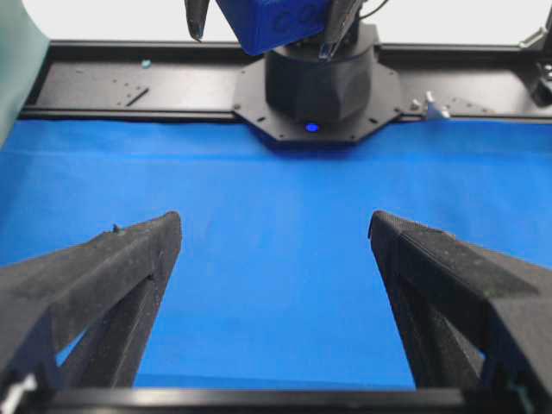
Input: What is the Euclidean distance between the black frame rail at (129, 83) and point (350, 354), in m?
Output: 0.47m
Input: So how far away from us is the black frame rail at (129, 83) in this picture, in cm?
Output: 72cm
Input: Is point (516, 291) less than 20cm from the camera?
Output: yes
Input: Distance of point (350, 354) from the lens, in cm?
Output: 44cm
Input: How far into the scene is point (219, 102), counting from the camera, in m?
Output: 0.69m
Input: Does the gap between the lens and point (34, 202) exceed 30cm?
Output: yes
